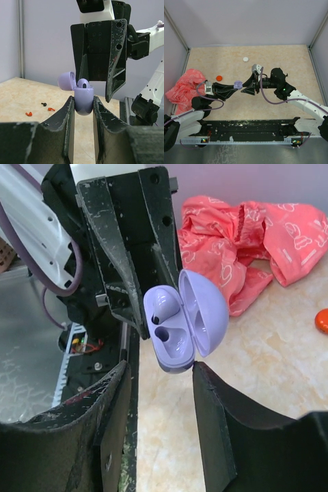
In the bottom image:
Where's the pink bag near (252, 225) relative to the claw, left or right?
right
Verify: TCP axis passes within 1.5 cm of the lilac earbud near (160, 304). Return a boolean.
false
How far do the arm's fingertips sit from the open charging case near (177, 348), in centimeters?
1.8 cm
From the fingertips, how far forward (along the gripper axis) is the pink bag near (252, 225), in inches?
14.7 in
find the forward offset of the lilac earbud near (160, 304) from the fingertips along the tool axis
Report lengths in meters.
0.018 m
